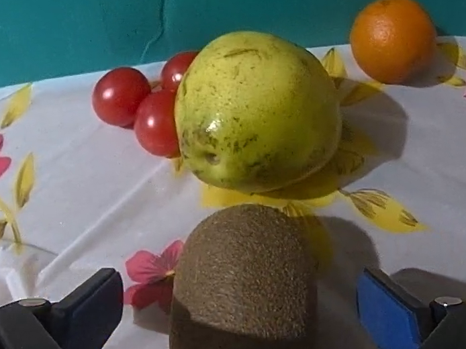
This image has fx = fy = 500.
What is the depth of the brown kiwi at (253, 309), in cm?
12.6
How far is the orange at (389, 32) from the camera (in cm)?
22.9
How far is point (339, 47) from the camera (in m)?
0.247
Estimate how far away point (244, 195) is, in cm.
19.2
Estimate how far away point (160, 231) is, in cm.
18.4
